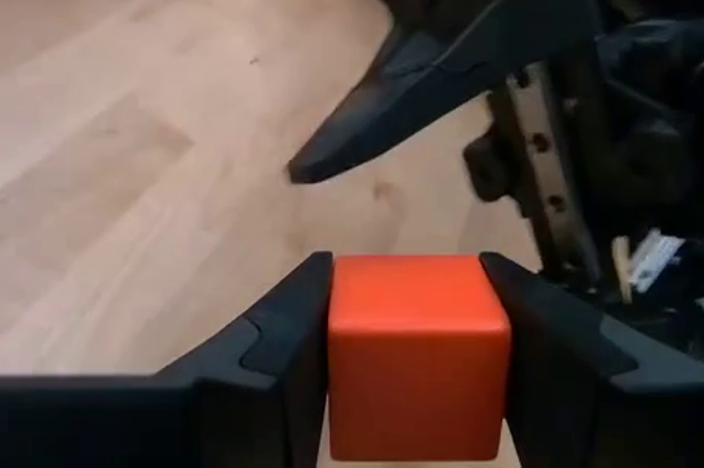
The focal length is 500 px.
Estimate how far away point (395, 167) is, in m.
0.382
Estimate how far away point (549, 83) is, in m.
0.144
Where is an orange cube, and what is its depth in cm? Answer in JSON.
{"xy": [419, 324], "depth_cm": 8.1}
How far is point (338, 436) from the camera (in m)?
0.088
